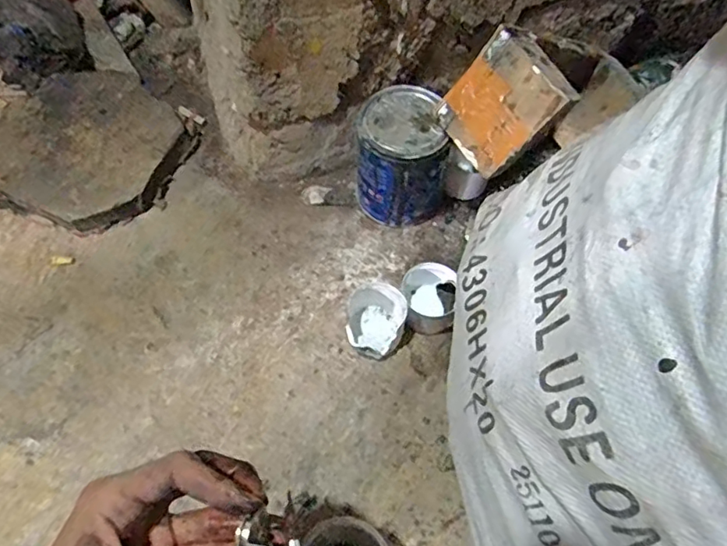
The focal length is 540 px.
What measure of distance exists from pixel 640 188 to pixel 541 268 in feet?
0.276

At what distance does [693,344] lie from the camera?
0.776 feet

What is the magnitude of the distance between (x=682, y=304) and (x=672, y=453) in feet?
0.226

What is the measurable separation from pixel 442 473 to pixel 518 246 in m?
0.269

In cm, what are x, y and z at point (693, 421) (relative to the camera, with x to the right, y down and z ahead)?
(14.5, 6.5, 23.9)

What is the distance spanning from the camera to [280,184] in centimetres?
70.3

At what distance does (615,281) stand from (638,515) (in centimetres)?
11.4

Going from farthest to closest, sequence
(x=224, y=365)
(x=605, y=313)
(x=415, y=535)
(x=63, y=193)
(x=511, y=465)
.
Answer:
(x=63, y=193), (x=224, y=365), (x=415, y=535), (x=511, y=465), (x=605, y=313)

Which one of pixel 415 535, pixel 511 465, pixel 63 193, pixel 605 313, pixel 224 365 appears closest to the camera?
pixel 605 313

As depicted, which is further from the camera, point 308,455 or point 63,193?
point 63,193

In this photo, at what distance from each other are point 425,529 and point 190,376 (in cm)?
28.2

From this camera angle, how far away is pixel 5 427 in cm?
53.5

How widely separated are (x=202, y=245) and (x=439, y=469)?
0.373 m

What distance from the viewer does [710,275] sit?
23.4cm

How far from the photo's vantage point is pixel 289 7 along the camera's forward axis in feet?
1.733

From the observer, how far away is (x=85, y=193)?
64.8cm

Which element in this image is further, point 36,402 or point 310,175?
point 310,175

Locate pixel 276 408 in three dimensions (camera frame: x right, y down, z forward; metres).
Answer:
(-0.091, 0.140, 0.564)

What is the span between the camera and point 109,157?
666 mm

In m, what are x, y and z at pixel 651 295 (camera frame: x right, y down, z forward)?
(0.138, 0.011, 0.260)

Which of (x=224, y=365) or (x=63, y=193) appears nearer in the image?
(x=224, y=365)

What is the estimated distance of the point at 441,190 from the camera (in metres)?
0.663

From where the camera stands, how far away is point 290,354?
59.4 cm
